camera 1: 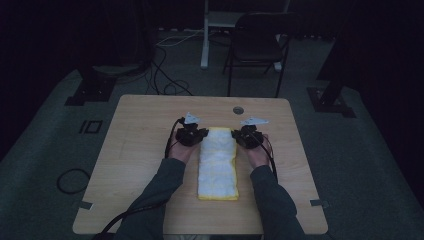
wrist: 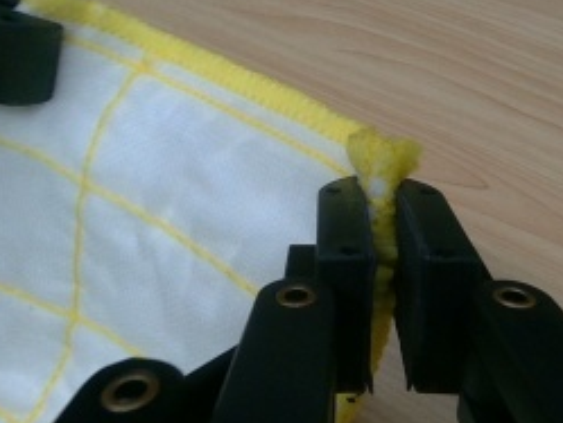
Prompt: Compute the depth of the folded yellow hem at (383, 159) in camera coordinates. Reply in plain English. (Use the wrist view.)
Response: 9.4 centimeters or so.

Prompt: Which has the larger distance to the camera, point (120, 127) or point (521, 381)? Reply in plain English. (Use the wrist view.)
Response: Point (120, 127) lies farther out.

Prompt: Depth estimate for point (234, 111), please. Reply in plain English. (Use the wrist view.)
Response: Estimated at 11.1 centimeters.

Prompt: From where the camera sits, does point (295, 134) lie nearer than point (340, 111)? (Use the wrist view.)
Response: Yes

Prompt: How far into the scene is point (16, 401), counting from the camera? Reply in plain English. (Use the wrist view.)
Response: About 16.0 centimeters from the camera.

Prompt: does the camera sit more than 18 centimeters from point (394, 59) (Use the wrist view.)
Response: Yes

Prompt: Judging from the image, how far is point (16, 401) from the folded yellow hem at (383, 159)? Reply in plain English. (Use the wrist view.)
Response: It's about 13.9 centimeters.

